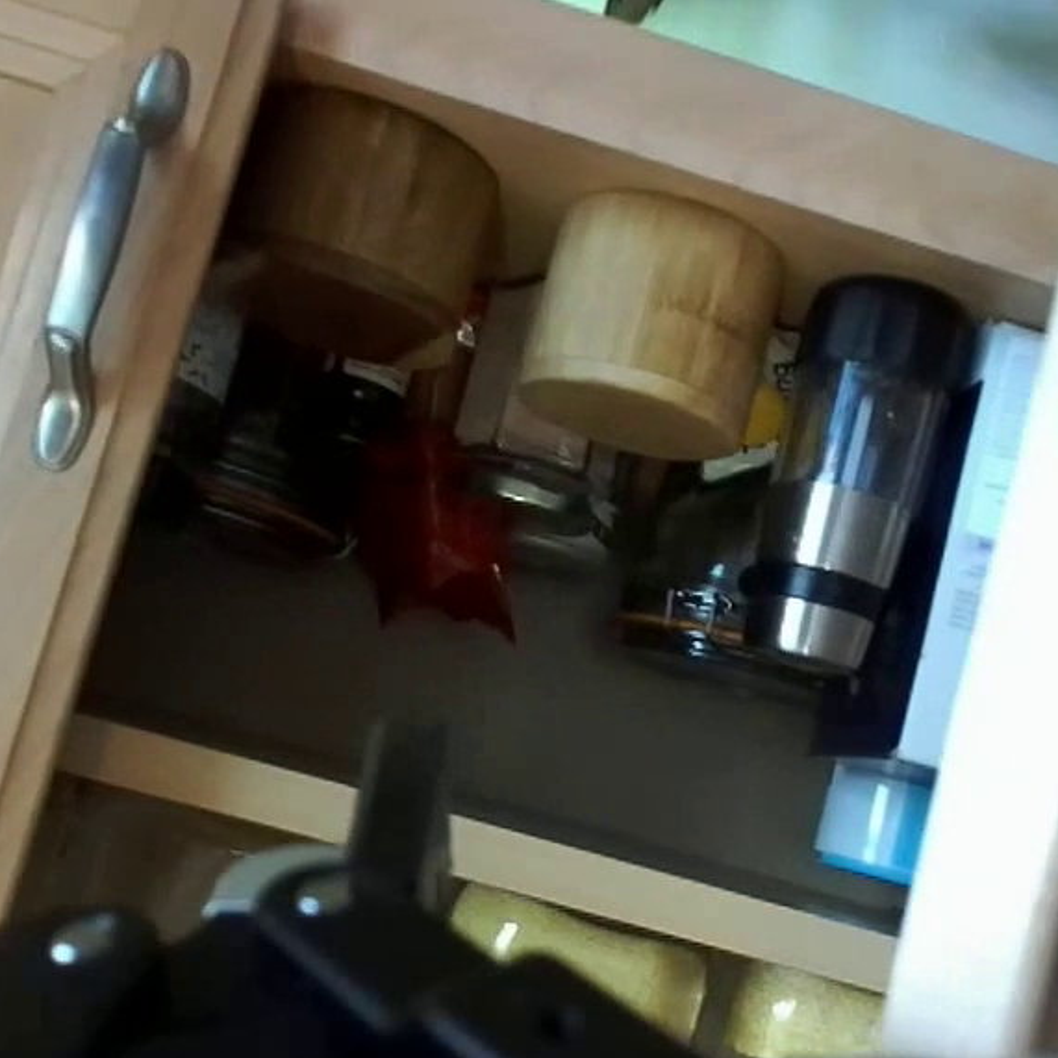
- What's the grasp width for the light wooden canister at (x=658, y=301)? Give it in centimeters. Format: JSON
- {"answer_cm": 8.2}
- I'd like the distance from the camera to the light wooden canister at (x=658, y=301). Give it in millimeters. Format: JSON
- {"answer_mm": 473}
